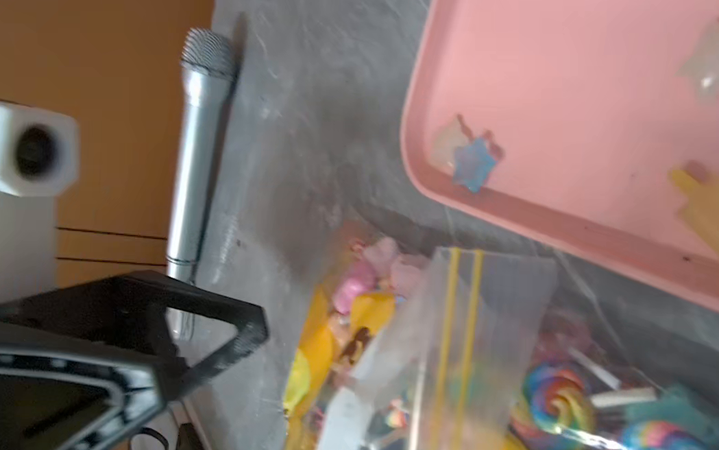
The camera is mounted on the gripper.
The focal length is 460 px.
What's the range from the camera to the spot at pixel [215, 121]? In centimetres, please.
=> about 45.5cm
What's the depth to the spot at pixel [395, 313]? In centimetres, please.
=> about 16.6cm
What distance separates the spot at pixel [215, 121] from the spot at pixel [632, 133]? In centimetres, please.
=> about 38.5cm
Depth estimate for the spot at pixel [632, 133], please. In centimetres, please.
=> about 15.0cm
